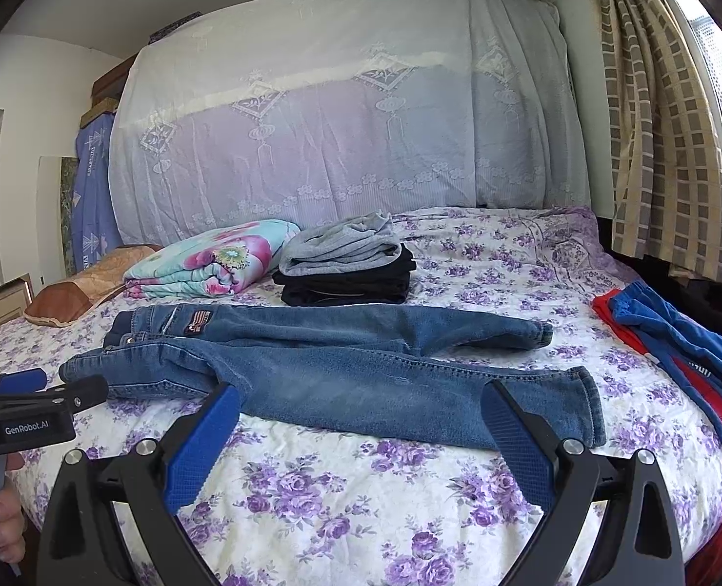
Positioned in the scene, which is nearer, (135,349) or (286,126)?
(135,349)

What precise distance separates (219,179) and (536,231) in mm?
1045

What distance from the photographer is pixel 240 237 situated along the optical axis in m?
0.760

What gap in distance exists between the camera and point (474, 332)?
348mm

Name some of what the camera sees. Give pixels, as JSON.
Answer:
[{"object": "red-and-blue garment", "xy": [677, 347]}]

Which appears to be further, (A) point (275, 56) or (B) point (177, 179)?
(B) point (177, 179)

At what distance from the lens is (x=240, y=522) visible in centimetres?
15.0

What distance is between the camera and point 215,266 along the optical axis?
0.618m

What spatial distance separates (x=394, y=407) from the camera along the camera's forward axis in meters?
0.269

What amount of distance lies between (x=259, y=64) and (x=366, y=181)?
62.5cm

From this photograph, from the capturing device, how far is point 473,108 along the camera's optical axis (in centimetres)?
76.4

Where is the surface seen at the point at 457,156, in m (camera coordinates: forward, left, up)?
(0.808, -0.291, 0.415)

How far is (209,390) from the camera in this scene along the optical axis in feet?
0.964

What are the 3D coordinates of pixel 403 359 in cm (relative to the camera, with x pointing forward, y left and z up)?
(34.1, -5.0, -7.7)

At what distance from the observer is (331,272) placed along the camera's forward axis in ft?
1.857

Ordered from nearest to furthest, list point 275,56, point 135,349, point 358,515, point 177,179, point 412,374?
point 358,515, point 135,349, point 412,374, point 275,56, point 177,179

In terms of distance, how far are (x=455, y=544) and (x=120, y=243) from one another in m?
1.537

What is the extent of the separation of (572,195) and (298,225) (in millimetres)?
959
